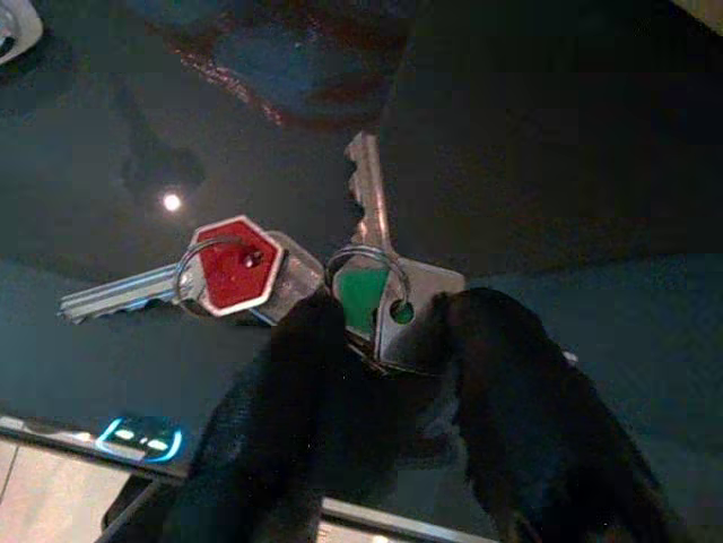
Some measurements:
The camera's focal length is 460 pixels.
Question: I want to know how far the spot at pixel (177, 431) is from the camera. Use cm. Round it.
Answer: 10

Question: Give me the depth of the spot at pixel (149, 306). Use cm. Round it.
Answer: 11

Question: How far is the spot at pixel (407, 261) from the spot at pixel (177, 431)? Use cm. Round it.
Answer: 7

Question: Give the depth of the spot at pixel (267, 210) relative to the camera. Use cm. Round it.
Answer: 11

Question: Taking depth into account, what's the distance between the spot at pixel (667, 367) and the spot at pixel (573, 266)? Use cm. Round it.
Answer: 3

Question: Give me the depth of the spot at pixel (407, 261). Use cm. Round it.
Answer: 11

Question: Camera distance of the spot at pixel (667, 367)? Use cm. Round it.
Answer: 11

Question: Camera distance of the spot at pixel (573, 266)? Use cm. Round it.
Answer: 11

